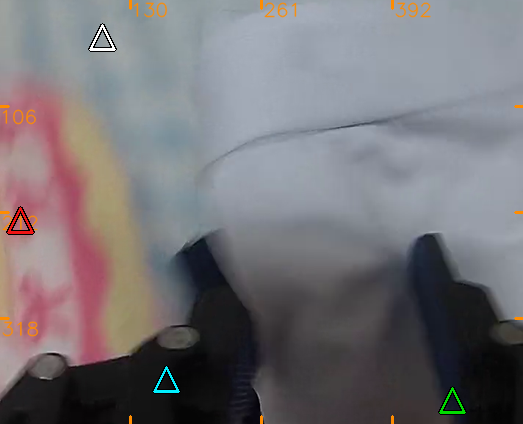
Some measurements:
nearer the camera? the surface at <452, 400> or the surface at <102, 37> The surface at <452, 400>
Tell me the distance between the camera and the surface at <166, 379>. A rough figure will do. 8 cm
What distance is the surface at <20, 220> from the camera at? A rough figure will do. 16 cm
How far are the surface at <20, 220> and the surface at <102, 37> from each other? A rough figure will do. 10 cm
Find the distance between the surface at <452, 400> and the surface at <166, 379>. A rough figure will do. 5 cm
